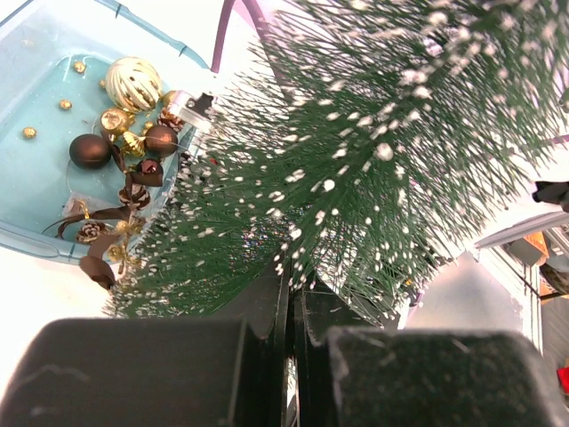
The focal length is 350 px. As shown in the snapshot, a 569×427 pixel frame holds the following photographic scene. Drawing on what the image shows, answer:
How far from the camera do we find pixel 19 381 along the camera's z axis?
0.031 metres

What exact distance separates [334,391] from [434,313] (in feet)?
2.588

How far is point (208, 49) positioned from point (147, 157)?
1.000 ft

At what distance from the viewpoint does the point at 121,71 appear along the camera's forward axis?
470 mm

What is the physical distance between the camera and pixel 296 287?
0.329 ft

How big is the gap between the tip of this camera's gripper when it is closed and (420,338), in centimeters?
11.7

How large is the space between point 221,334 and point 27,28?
21.84 inches

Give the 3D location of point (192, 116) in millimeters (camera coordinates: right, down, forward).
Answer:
(-84, -85, 303)

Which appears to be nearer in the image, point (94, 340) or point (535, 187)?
point (94, 340)

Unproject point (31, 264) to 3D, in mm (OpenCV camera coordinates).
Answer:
(-290, 57, 387)

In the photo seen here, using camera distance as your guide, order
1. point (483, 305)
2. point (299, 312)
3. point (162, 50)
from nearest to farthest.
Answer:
point (299, 312), point (162, 50), point (483, 305)

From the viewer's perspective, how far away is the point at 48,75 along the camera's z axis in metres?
0.479

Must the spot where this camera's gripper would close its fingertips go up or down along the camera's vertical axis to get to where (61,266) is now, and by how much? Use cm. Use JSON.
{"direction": "down", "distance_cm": 4.2}

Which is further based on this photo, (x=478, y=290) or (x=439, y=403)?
(x=478, y=290)

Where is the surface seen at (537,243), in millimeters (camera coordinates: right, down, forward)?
(735, 86, 1016)

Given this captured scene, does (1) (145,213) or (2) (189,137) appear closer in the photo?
(1) (145,213)

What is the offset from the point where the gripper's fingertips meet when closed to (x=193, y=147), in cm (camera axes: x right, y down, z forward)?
(-13.4, -11.2, 33.5)

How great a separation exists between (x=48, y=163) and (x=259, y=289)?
0.458m

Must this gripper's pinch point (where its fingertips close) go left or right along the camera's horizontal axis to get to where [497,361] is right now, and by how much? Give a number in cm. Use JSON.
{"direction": "right", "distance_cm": 1.8}

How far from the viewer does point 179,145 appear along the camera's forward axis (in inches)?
20.43

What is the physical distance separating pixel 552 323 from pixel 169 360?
3.255 metres

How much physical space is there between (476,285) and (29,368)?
0.986 metres

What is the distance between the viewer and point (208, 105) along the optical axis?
1.006 feet

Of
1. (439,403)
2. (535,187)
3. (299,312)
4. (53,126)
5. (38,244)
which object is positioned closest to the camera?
(439,403)

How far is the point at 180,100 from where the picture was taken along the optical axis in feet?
0.978

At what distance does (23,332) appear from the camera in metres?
0.360

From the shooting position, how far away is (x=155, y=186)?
46.8cm
